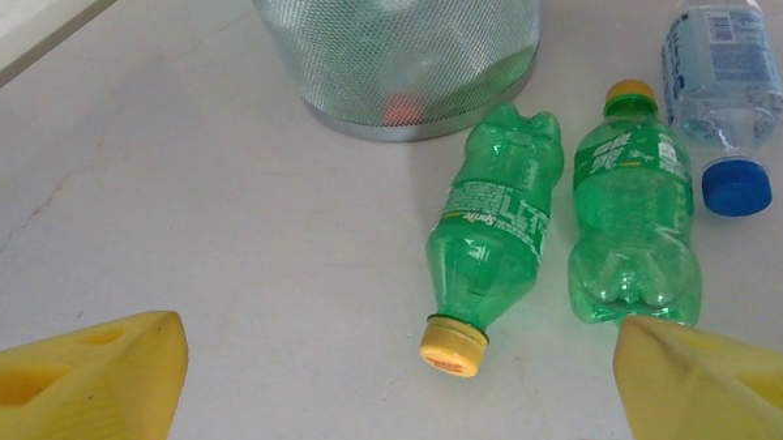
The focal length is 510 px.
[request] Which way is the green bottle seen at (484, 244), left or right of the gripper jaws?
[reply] Right
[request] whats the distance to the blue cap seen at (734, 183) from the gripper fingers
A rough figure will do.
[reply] Around 26 cm
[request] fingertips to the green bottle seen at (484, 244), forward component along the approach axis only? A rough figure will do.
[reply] Around 14 cm
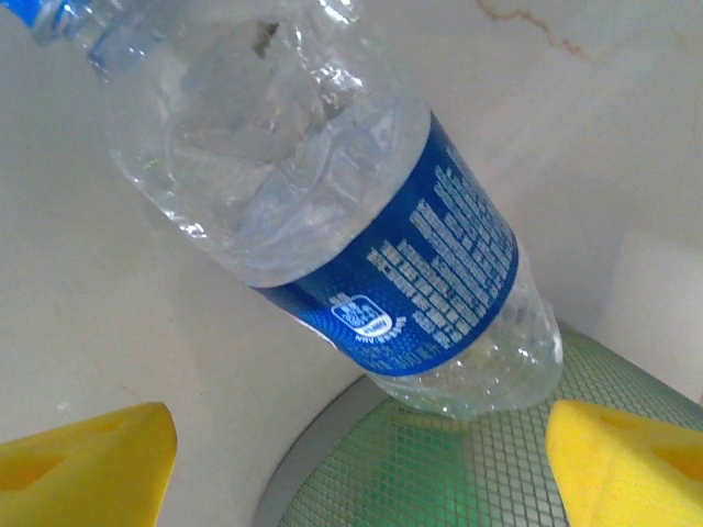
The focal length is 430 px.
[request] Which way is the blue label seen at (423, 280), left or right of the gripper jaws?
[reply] Right
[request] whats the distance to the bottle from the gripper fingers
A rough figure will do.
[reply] Around 4 cm
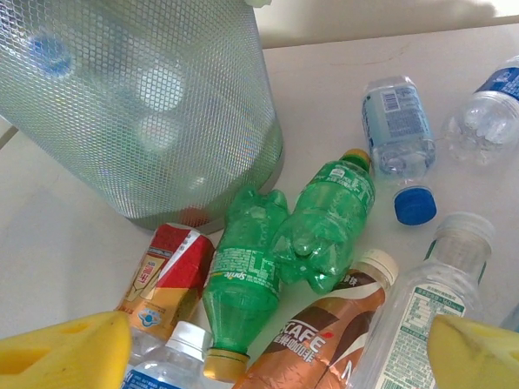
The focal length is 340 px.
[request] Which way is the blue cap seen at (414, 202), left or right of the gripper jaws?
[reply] Right
